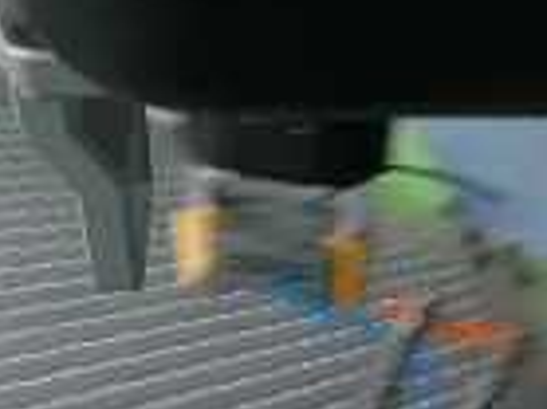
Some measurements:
the point at (336,277) ↔ the point at (37,190) distance (centimetres) = 24.7
the point at (29,151)-the point at (88,312) closer to camera = point at (88,312)
viewer distance to the point at (438,230) (centimetres) = 76.4
